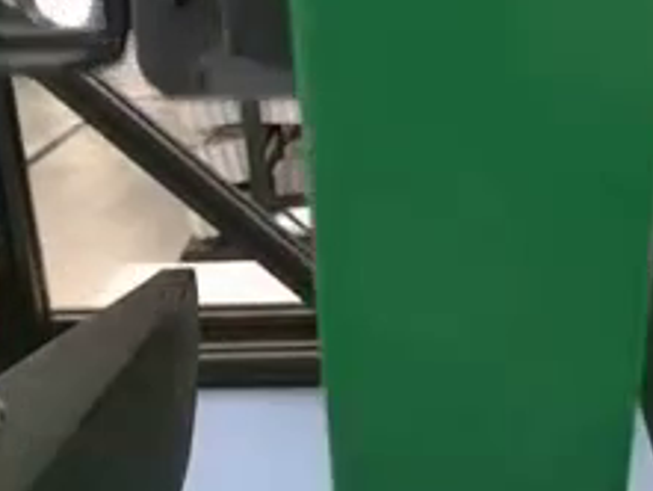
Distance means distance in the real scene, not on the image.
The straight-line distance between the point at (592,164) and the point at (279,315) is 20.7 in.
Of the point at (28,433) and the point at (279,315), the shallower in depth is the point at (28,433).
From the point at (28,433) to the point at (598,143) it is 1.8 in.
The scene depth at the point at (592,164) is 2.8 in.
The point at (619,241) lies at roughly 2.9 in from the camera.
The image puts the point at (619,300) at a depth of 3.0 in.
